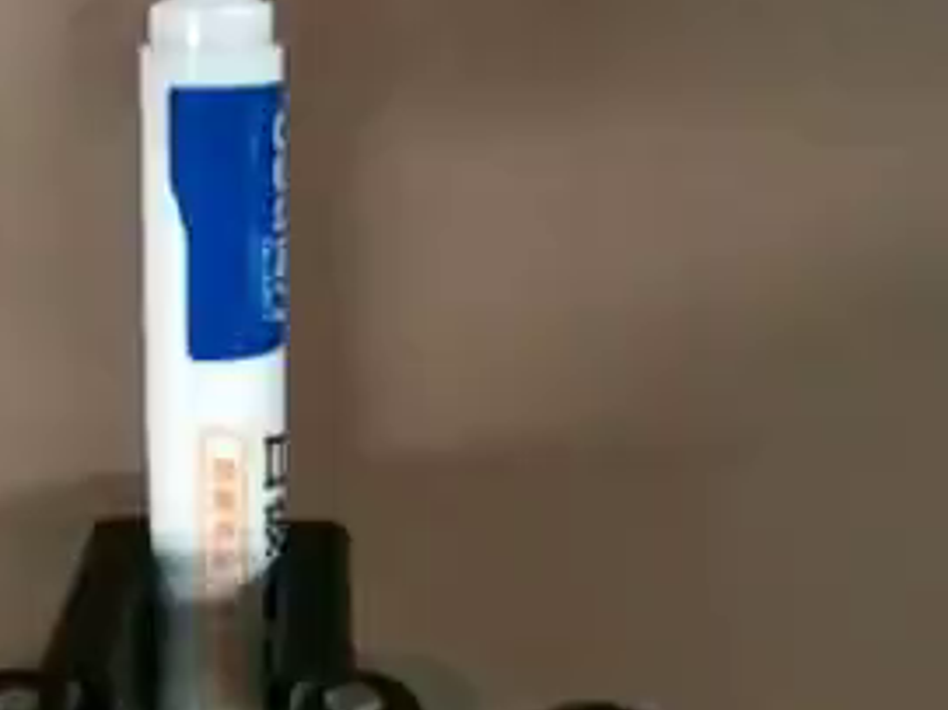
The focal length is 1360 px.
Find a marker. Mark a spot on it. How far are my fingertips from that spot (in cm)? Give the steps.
Where the fingertips would meet: at (224, 596), depth ≈ 15.6 cm
Marker: at (215, 274), depth ≈ 13.2 cm
Forward = object depth - fingertip depth = 13.2 - 15.6 = -2.4 cm
Right of the fingertips ≈ 0.0 cm
Down from the fingertips ≈ -3.9 cm
Distance = √(forward² + right² + down²) = √((-2.4)² + 0.0² + (-3.9)²) = 4.6 cm
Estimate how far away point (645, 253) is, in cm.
16.4
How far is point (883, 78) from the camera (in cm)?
16.0
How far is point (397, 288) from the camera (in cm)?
16.5
